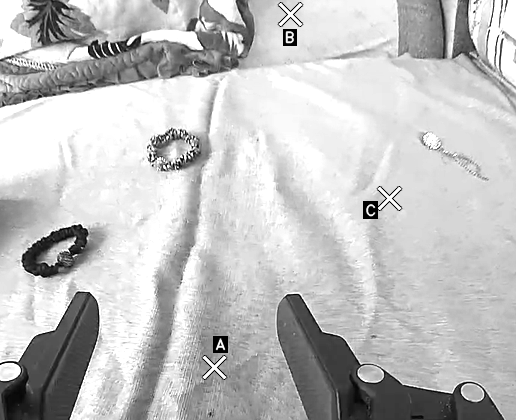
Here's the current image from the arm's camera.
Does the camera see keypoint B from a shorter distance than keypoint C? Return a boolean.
false
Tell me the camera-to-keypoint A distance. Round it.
approximately 0.21 meters
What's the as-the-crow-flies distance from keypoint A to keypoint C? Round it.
approximately 0.20 meters
